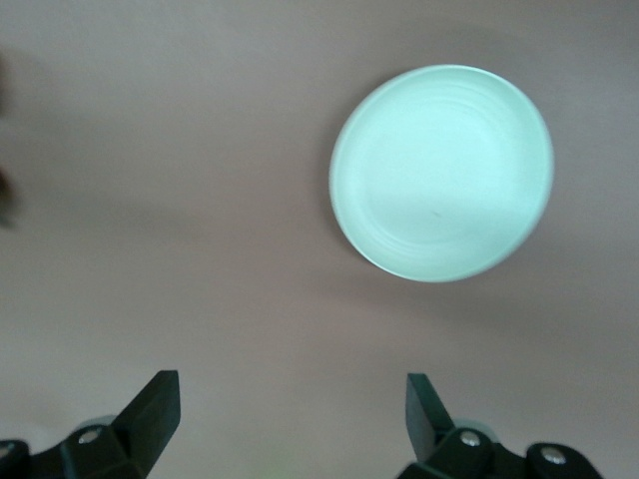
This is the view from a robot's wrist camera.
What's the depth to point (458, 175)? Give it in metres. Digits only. 0.419
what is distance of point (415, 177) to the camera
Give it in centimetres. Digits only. 42.2
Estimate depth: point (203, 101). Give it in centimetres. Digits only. 41.1
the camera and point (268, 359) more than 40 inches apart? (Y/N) N
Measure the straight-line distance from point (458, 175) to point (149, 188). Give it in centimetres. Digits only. 34.9
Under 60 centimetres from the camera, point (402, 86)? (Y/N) Y
